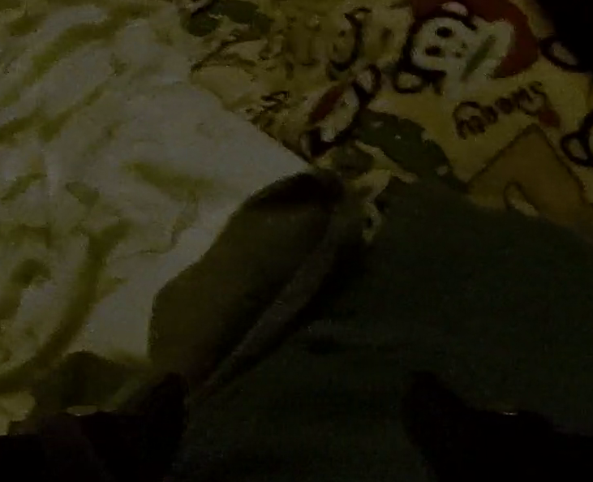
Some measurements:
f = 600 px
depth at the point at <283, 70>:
19in.
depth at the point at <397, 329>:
10in.
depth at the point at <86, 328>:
15in.
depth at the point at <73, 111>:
20in.
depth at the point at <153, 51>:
21in.
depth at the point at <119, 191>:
17in.
